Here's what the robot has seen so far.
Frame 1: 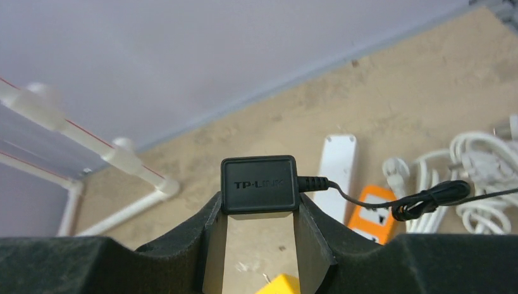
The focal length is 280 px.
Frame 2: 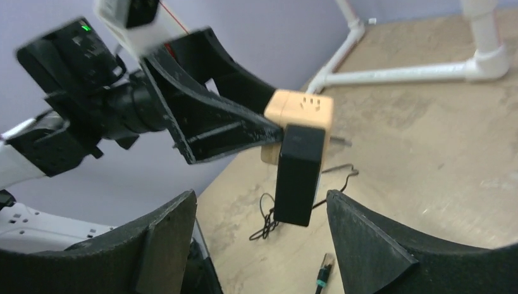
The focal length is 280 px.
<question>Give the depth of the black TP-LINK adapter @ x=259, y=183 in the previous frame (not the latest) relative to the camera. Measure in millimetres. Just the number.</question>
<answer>124</answer>
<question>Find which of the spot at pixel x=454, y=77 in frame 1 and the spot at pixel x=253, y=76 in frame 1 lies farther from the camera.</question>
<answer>spot at pixel x=253, y=76 in frame 1</answer>
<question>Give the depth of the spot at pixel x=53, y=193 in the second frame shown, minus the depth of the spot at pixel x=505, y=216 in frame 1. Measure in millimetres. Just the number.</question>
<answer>374</answer>
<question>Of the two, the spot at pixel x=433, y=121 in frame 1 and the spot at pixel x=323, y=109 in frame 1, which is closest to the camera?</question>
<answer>spot at pixel x=433, y=121 in frame 1</answer>
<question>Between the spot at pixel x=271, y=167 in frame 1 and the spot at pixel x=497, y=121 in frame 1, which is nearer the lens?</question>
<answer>spot at pixel x=271, y=167 in frame 1</answer>
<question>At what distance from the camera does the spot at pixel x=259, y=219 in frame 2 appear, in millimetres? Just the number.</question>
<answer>537</answer>
